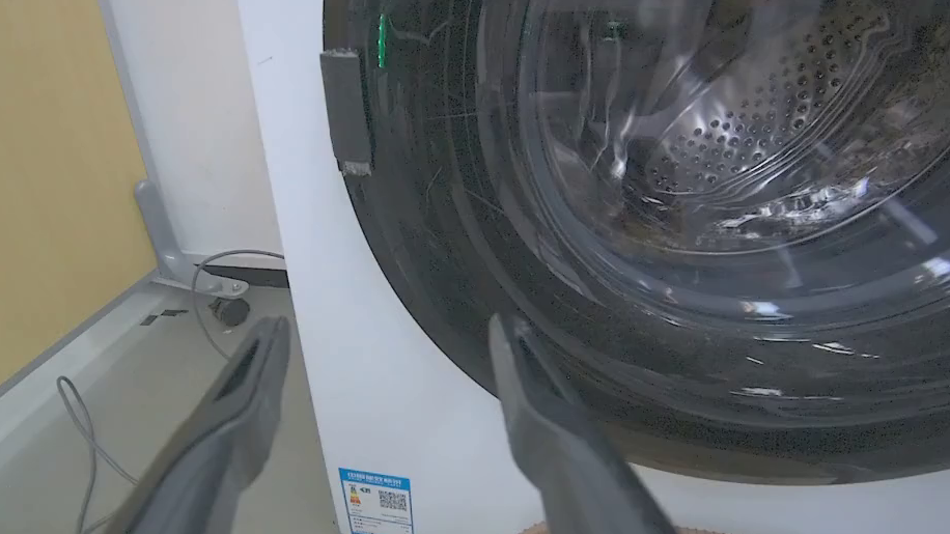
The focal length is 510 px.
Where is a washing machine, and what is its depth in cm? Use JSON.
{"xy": [697, 148], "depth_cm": 30.2}
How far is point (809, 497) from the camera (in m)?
0.368
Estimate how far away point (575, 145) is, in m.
0.298
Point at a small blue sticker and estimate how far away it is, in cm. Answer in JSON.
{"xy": [379, 498], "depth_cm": 48.8}
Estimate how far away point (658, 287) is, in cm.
33.3
